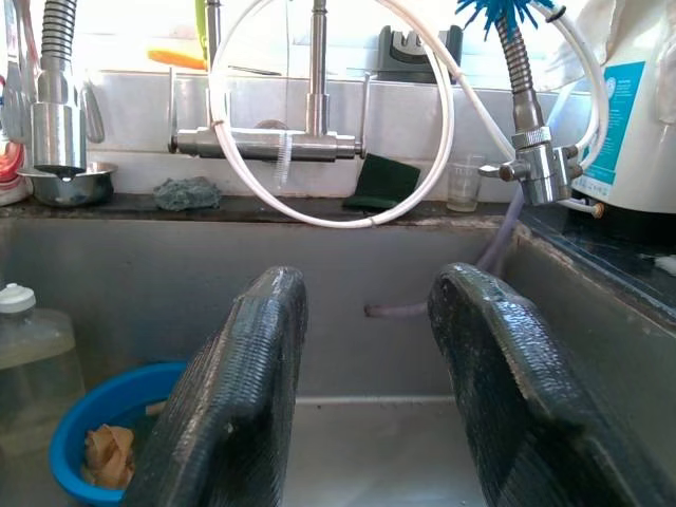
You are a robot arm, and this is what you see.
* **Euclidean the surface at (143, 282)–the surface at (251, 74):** 23.7 centimeters
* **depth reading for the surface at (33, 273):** 40.7 centimeters
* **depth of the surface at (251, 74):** 43.0 centimeters
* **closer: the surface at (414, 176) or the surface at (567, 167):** The surface at (567, 167)
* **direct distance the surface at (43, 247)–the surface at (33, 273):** 2.9 centimeters
